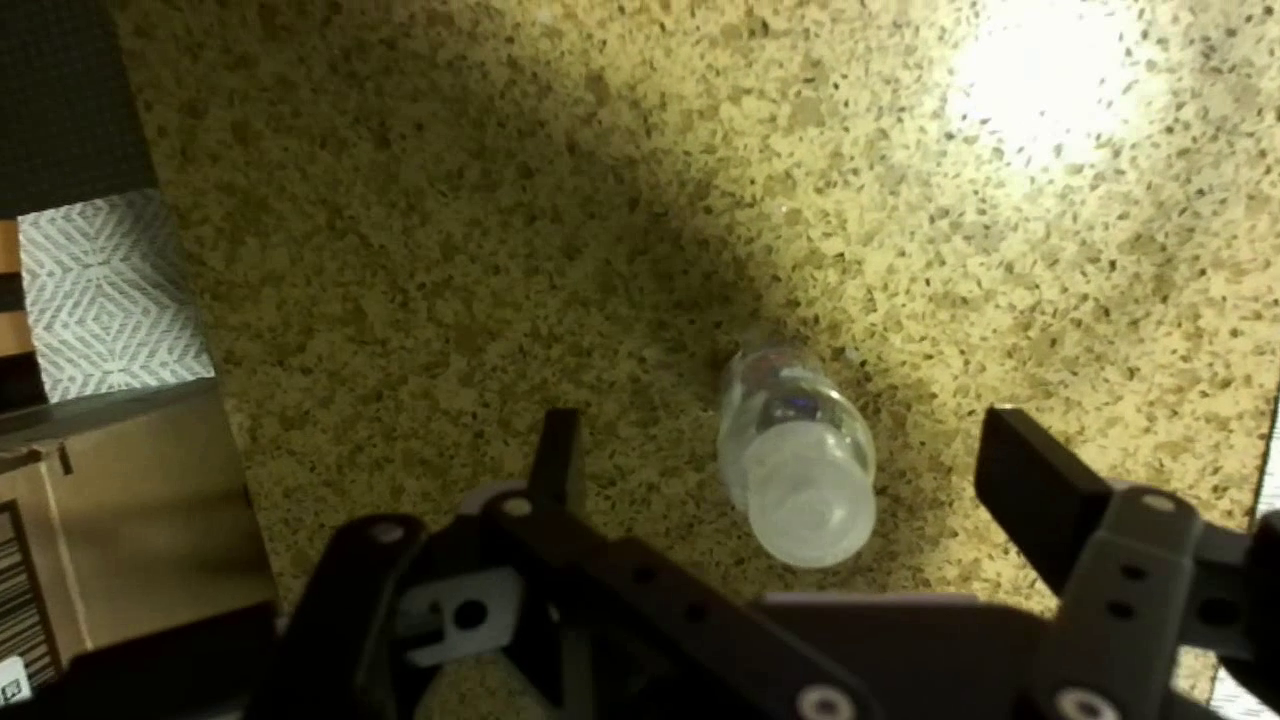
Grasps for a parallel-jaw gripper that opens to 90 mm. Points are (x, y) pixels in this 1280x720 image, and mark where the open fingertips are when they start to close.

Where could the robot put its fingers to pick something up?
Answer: [[671, 463], [913, 414]]

